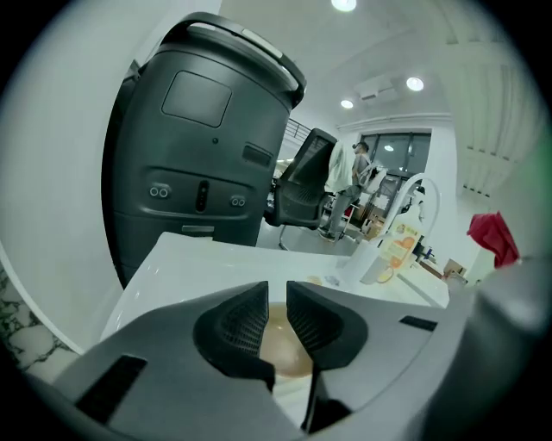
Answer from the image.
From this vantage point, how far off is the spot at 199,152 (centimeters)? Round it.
29cm
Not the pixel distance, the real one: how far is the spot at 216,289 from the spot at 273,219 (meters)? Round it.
0.63m
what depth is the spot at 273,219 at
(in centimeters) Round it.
79cm
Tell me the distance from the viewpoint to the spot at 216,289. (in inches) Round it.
7in
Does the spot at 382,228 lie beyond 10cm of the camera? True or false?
true
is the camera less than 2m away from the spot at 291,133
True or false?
false
